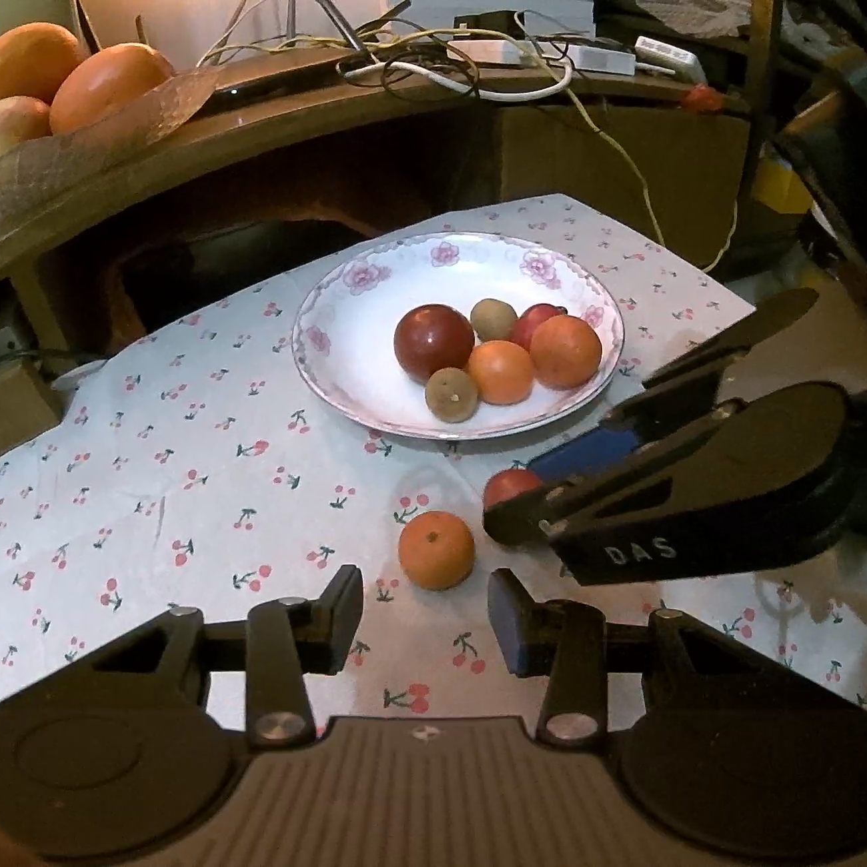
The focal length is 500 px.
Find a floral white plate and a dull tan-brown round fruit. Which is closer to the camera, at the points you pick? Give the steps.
Floral white plate: at (345, 323), depth: about 28.8 cm
Dull tan-brown round fruit: at (452, 395), depth: about 23.0 cm
Depths: 23.0 < 28.8
Closer to the camera: dull tan-brown round fruit
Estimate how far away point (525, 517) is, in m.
0.174
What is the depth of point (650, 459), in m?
0.122
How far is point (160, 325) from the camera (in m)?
0.362
